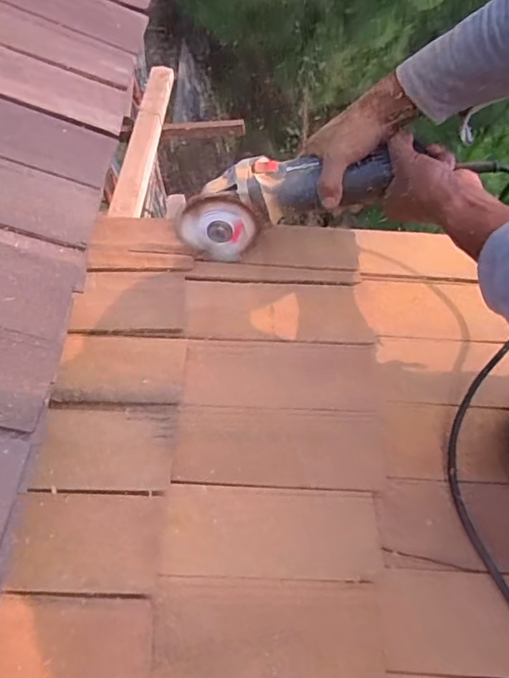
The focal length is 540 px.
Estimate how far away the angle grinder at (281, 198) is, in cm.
62.8
